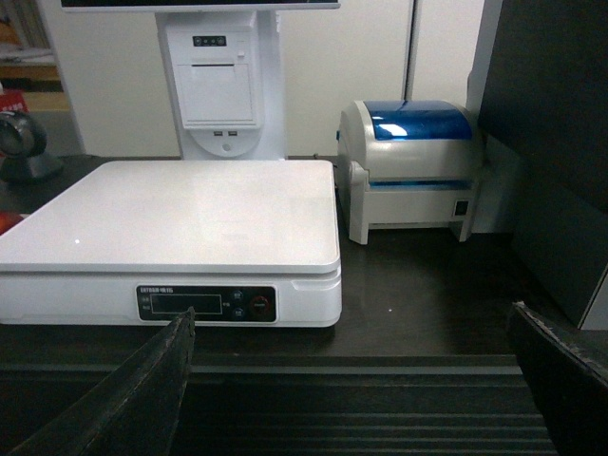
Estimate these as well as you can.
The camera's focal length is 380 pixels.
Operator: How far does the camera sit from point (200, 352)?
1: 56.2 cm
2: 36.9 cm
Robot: 2
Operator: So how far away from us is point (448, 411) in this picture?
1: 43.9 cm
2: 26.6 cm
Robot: 1
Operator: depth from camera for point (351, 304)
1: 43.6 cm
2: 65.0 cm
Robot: 1
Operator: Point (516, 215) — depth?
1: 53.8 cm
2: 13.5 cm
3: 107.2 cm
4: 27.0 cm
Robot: 1
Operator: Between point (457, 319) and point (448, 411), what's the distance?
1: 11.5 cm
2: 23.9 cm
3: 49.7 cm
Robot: 1
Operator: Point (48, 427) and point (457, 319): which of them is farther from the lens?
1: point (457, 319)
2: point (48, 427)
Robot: 1
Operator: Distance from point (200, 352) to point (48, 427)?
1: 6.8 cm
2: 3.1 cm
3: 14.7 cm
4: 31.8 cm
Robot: 4
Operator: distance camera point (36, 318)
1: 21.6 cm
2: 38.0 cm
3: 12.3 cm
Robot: 2
